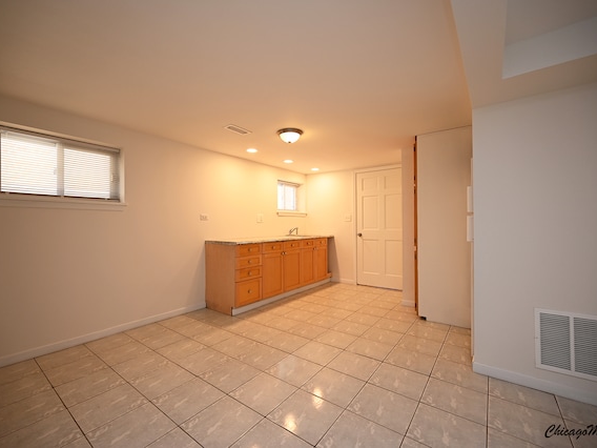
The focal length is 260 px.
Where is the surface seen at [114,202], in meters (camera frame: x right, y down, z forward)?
(-2.10, -0.24, 2.90)

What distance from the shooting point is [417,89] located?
229cm

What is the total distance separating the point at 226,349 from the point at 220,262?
1349 mm

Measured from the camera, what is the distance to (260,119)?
281cm

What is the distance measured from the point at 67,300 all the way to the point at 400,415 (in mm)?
3154

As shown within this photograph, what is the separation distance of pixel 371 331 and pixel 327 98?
2506mm

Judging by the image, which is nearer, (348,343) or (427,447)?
(427,447)

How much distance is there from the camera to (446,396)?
189 cm

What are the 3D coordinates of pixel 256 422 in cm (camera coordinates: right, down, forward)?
(-26, 123, 162)

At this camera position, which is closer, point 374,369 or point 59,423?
point 59,423

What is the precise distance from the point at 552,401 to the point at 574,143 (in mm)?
1788

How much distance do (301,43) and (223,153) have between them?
2720mm

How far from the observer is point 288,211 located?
5.46m

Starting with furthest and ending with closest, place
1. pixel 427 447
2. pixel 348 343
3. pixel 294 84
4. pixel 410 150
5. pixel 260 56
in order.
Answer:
1. pixel 410 150
2. pixel 348 343
3. pixel 294 84
4. pixel 260 56
5. pixel 427 447

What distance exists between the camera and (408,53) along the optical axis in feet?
5.90

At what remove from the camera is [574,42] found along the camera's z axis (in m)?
1.62

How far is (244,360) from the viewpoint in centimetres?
237

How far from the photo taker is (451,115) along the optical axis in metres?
2.84

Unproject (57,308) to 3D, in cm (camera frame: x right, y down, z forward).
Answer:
(-240, 84, 251)

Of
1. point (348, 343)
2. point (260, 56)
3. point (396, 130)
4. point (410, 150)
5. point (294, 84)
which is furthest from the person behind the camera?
point (410, 150)

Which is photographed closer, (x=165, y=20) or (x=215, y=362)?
(x=165, y=20)

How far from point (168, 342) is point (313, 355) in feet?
5.04

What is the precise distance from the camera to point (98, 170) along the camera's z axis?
2914 millimetres
